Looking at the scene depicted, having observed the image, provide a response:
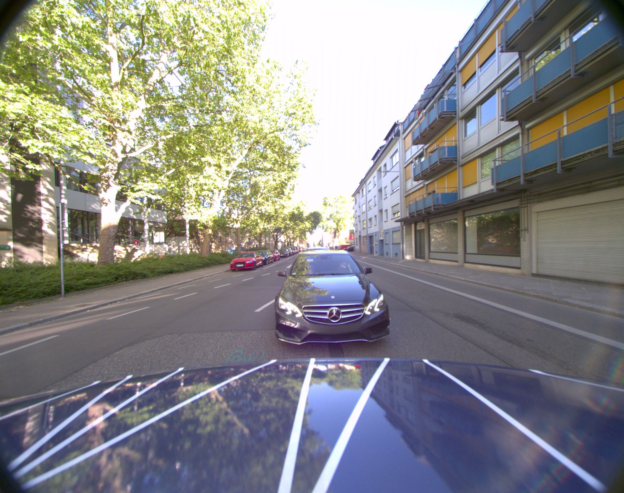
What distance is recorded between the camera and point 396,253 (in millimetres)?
23806

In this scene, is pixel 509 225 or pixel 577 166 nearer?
pixel 577 166

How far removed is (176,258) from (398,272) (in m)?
15.4

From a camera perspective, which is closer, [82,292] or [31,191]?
[82,292]

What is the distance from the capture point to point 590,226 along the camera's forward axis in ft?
22.8

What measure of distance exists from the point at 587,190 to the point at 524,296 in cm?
398

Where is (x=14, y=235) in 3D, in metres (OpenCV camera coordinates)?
(-16.62, -0.73, 12.18)

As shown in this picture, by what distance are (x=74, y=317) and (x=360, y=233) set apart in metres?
40.6

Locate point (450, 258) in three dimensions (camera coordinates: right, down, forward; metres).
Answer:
(8.95, 0.62, 14.26)

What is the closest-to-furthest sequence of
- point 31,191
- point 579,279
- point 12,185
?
point 579,279
point 12,185
point 31,191

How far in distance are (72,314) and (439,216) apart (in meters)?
18.3

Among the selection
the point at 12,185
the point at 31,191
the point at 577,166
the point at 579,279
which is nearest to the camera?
the point at 577,166

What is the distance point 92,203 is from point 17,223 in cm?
1046

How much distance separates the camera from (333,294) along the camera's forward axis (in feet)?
12.0

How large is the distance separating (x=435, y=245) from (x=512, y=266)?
280 inches

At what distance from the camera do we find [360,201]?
41326 millimetres

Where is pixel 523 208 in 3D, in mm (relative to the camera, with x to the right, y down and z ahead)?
(8726, -1666, 9084)

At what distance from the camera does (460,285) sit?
910cm

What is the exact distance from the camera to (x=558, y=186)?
7772mm

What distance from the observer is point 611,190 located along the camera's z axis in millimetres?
6373

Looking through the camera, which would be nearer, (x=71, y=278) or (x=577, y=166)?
(x=577, y=166)

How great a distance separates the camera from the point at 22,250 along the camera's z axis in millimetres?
12517

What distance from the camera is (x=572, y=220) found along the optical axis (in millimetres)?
7450
